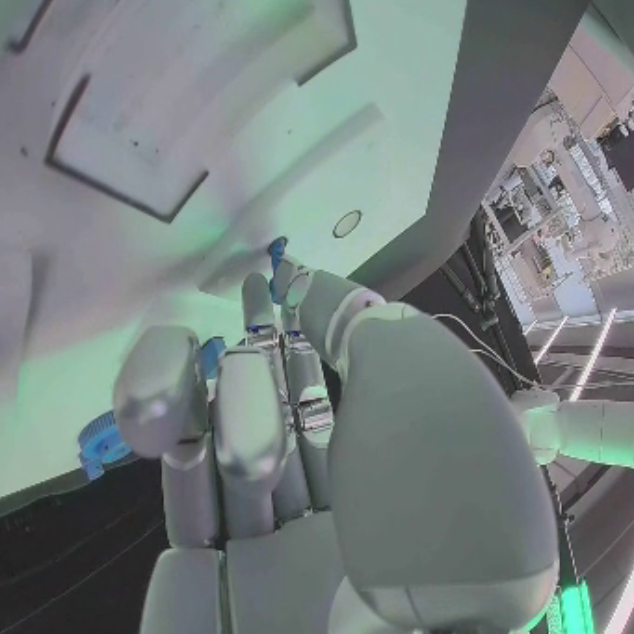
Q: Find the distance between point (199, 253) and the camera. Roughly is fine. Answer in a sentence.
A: Looking through the camera, point (199, 253) is about 0.11m away.
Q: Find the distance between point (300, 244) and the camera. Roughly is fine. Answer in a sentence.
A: Looking through the camera, point (300, 244) is about 0.16m away.
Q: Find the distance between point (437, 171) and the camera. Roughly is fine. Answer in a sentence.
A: Looking through the camera, point (437, 171) is about 0.19m away.
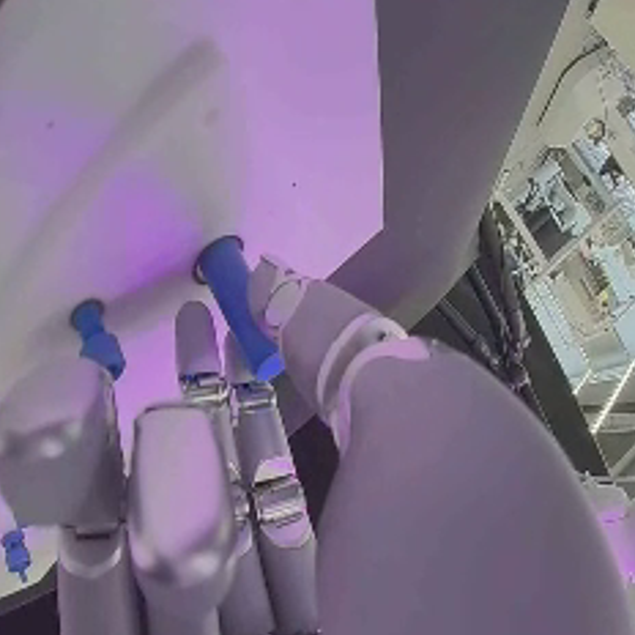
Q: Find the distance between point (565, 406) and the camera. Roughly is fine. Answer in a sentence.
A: Looking through the camera, point (565, 406) is about 1.23m away.
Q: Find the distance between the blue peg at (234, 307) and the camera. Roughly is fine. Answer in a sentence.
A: Looking through the camera, the blue peg at (234, 307) is about 0.13m away.
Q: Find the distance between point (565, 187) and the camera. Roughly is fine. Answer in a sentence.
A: Looking through the camera, point (565, 187) is about 3.04m away.
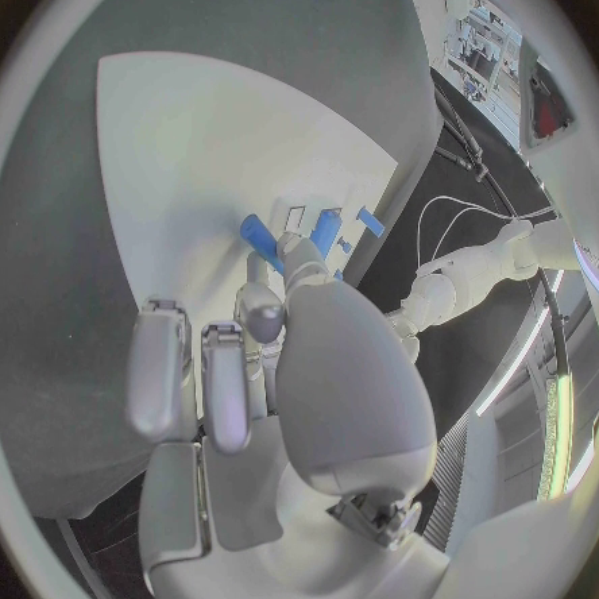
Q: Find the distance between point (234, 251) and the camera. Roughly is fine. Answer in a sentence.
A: Looking through the camera, point (234, 251) is about 0.13m away.
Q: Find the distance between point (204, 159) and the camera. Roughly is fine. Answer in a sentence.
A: Looking through the camera, point (204, 159) is about 0.08m away.
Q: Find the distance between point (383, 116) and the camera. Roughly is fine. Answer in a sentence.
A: Looking through the camera, point (383, 116) is about 0.16m away.
